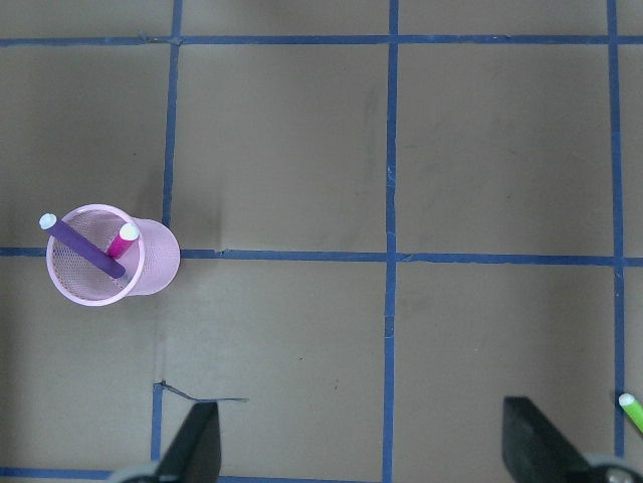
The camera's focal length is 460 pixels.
### Depth estimate for the spot at pixel (480, 282), please. Measure in cm.
I'd estimate 49.3 cm.

### What is the Euclidean distance between the spot at pixel (480, 282) and the spot at pixel (327, 108) (cm)?
They're about 25.1 cm apart.

### How much distance lies between the spot at pixel (276, 249) and the spot at pixel (13, 400), point to point (cm)?
Close to 33.3 cm.

### What's the camera's distance to the spot at pixel (63, 466) (cm)?
Close to 49.8 cm.

### What's the depth of the spot at pixel (13, 400) in this frame (cm)?
Close to 50.4 cm.

### How far away does the spot at pixel (276, 249) sit from the point where this was shot (cm)?
Maybe 50.4 cm.

### Compute the depth of the spot at pixel (318, 420) in camera coordinates. Measure in cm.
49.1 cm.

### How long would a straight line from the spot at pixel (63, 466) to the spot at pixel (13, 388) be (cm)?
I'd say 10.1 cm.

